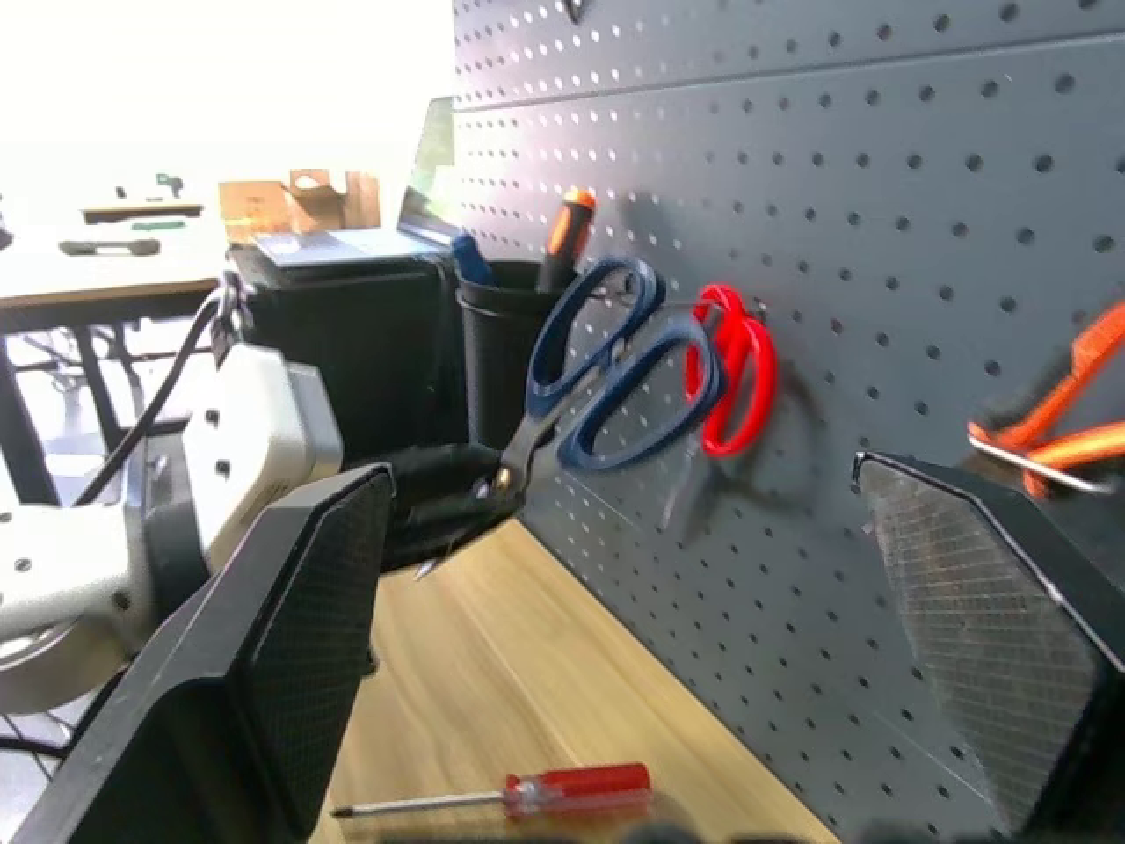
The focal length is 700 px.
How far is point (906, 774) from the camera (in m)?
0.322
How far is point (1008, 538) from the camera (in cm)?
7.3
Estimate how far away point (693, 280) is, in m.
0.386
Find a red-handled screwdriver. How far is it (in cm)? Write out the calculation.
Pixel: (616, 786)
Opposite edges: (334, 810), (651, 785)
Size in pixels = sqrt((651 - 334)**2 + (810 - 785)**2) = 318 px
Real size ~ 17.9 cm
Distance = focal length * real size / size in pixels = 700 * 17.9 / 318 = 39.4 cm
